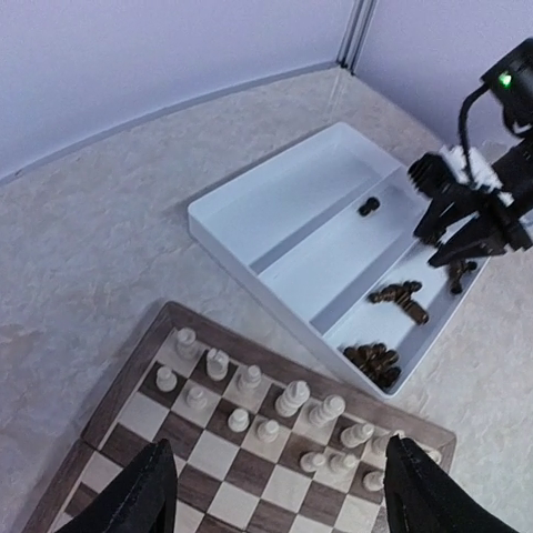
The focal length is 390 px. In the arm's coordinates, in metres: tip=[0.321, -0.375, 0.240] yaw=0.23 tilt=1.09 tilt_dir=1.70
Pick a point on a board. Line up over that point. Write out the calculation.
Board: pixel (242, 483)
Spot straight below the gripper: (227, 494)
Offset right in the image ≈ 0.011 m
Offset up in the image ≈ 0.009 m
Image right, in the arm's axes = (cos(yaw), sin(yaw)) = (cos(0.23), sin(0.23)) = (0.974, 0.228)
Image up, in the arm's axes = (-sin(yaw), cos(yaw)) = (-0.228, 0.974)
Move = offset right · image right + offset up · image up = 0.011 · (0.974, 0.228) + 0.009 · (-0.228, 0.974) = (0.009, 0.011) m
Goal = tip + move = (0.321, -0.375) + (0.009, 0.011) = (0.330, -0.364) m
Length of the move = √(0.009² + 0.011²) = 0.014 m
Lined up already (within 0.02 m)? 0.014 < 0.02, so yes
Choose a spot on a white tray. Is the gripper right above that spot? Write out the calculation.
White tray: pixel (284, 227)
Spot straight below the gripper: (227, 494)
Offset right in the image ≈ 0.053 m
Offset up in the image ≈ 0.275 m
Image right, in the arm's axes = (cos(yaw), sin(yaw)) = (cos(0.23), sin(0.23)) = (0.974, 0.228)
Image up, in the arm's axes = (-sin(yaw), cos(yaw)) = (-0.228, 0.974)
Move = offset right · image right + offset up · image up = 0.053 · (0.974, 0.228) + 0.275 · (-0.228, 0.974) = (-0.011, 0.280) m
Goal = tip + move = (0.321, -0.375) + (-0.011, 0.280) = (0.310, -0.095) m
Length of the move = √((-0.011)² + 0.280²) = 0.280 m
Lined up (within 0.02 m)? 0.280 ≥ 0.02, so no
